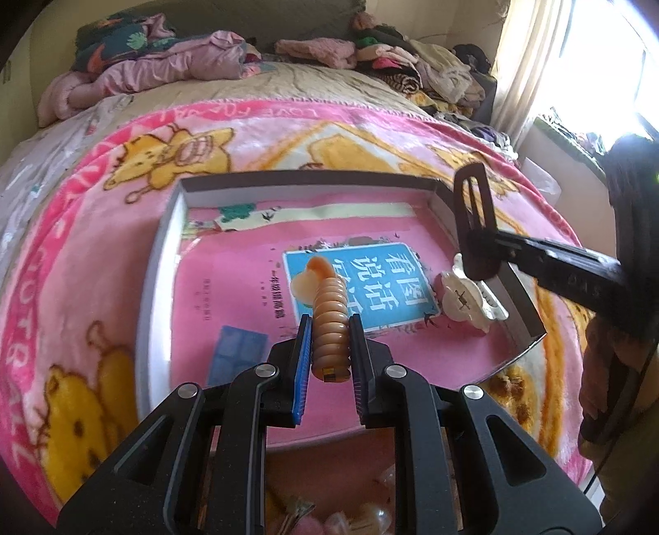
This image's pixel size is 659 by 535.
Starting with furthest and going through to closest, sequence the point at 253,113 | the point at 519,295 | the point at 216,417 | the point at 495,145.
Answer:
the point at 495,145, the point at 253,113, the point at 519,295, the point at 216,417

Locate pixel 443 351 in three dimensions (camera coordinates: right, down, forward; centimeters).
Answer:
(9.2, 7.1, 17.9)

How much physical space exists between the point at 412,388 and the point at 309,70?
1.390m

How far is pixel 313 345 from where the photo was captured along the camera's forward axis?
0.358 ft

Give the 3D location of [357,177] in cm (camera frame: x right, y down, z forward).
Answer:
(3.1, -9.3, 26.6)

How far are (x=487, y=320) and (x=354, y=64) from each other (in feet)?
5.487

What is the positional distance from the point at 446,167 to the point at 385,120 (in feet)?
0.759

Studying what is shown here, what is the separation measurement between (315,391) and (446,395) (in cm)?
9.8

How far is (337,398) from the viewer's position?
0.478ft

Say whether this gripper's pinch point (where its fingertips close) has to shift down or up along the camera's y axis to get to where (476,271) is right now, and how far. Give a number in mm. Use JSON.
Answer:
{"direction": "up", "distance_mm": 28}

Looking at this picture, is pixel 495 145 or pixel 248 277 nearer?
pixel 248 277

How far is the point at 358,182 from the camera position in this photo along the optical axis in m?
0.270

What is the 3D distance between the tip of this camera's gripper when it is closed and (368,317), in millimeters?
62

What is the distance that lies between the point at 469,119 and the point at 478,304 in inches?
65.20

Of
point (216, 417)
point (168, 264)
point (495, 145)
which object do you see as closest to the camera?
point (216, 417)

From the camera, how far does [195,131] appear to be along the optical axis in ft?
1.158

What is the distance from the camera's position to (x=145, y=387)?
0.098 m

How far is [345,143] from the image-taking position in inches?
15.41

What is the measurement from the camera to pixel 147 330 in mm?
120

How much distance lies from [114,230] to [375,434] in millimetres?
297

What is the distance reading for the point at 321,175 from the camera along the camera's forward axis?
0.833 ft

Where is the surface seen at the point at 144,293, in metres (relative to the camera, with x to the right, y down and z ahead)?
(-0.116, 0.019, 0.128)

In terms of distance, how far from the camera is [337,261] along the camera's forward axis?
0.713ft

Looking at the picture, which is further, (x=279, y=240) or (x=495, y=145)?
(x=495, y=145)

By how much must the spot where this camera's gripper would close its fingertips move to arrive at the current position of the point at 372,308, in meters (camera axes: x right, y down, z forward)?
(0.034, 0.000, 0.060)

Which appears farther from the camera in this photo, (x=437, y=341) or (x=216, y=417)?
(x=437, y=341)

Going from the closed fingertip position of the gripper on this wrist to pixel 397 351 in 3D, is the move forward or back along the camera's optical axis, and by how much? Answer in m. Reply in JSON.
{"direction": "forward", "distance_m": 0.042}
